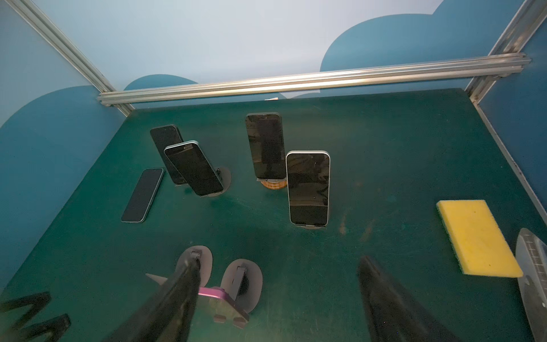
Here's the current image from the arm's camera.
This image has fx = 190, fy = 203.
gripper opening for the yellow sponge	80mm
the white-rimmed phone at (308, 164) - width	69mm
the dark phone at (149, 182) vs the yellow sponge farther	the dark phone
